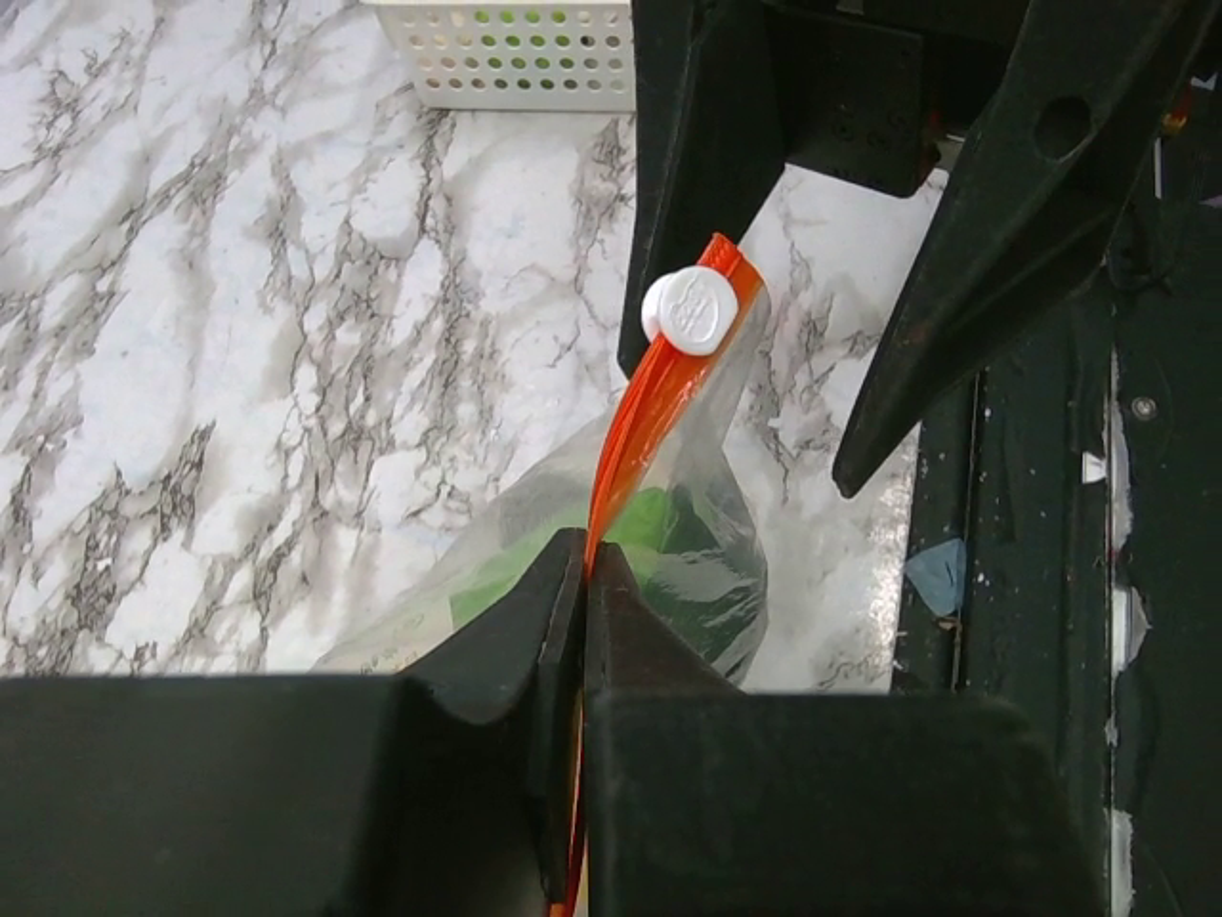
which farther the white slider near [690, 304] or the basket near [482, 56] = basket
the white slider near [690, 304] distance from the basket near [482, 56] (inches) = 16
